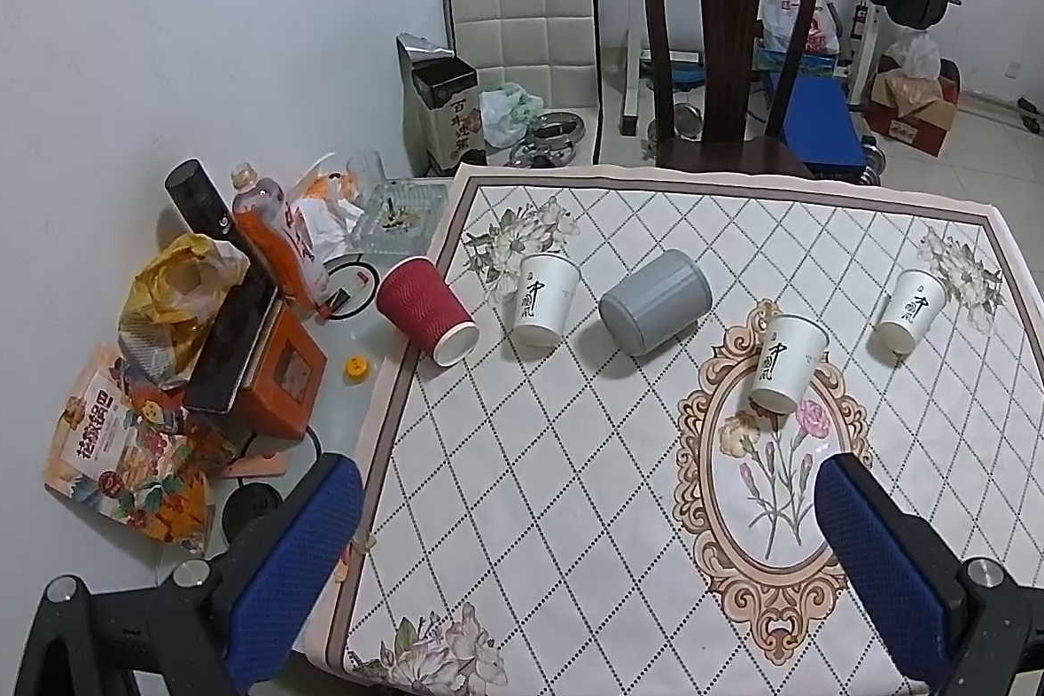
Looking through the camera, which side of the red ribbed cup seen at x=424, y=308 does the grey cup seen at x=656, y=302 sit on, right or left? right
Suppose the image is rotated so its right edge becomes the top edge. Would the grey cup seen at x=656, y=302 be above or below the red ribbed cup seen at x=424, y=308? above
